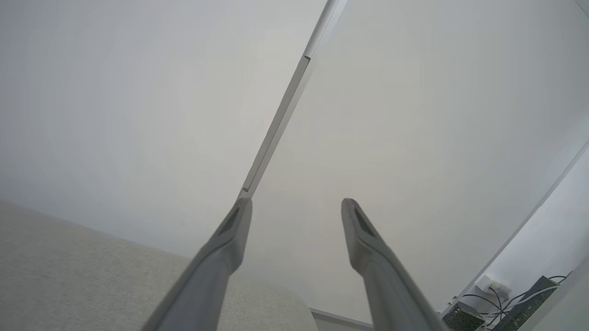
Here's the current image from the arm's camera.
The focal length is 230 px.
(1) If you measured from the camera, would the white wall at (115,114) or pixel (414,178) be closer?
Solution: white wall at (115,114)
